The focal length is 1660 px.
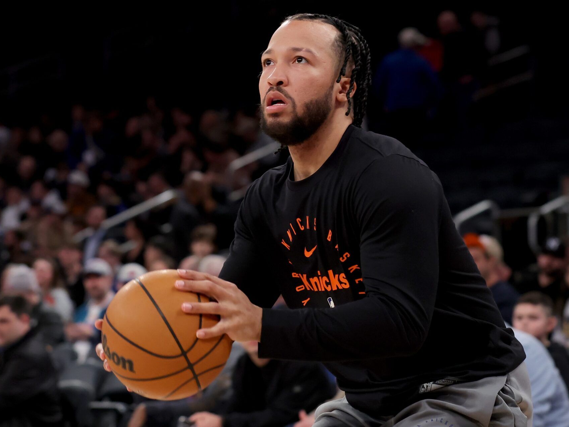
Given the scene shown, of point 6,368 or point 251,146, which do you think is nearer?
point 6,368

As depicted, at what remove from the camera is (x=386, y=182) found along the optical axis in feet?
14.4

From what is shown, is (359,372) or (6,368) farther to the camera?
(6,368)

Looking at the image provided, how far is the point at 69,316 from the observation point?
17220 mm

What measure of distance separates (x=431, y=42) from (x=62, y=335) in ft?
30.3

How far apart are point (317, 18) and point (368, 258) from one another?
3.21 feet

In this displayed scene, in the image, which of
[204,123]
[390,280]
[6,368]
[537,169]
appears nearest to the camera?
[390,280]

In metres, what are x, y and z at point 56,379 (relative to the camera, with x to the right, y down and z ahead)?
(-1.66, 1.21, 12.04)

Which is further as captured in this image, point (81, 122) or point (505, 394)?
point (81, 122)

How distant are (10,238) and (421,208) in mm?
17009

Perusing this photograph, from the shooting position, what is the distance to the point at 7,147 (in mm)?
28891

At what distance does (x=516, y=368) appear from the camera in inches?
201

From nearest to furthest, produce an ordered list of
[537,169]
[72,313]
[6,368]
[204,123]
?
[6,368], [72,313], [537,169], [204,123]

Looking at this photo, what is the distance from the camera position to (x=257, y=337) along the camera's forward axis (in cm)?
436

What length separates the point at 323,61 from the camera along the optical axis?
4.83 meters

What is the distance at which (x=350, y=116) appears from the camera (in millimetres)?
5205

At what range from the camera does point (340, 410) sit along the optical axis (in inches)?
203

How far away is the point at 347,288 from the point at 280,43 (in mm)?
746

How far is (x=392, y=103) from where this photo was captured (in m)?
18.6

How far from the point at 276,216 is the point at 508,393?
888mm

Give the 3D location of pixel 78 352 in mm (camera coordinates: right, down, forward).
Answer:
(-1885, 1271, 15144)

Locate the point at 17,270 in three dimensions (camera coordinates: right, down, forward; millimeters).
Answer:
(-2480, 525, 15383)

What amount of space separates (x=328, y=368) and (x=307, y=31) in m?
1.13
